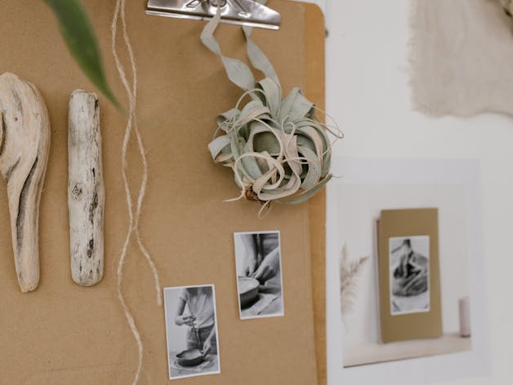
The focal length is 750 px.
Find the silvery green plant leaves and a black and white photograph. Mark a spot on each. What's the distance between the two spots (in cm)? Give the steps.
Silvery green plant leaves: at (269, 131), depth: about 69.7 cm
Black and white photograph: at (191, 330), depth: about 72.7 cm
Difference in the image plane: about 20.5 cm
Depth difference = 72.7 - 69.7 = 3.0 cm
Total distance = sqrt(difference in the image plane^2 + depth difference^2) = sqrt(20.5^2 + 3.0^2) = 20.7 cm
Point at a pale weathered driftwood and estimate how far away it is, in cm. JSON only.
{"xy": [23, 168], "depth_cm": 66.0}
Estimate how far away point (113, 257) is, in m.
0.71
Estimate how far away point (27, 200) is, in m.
0.67
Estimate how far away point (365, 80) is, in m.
0.83
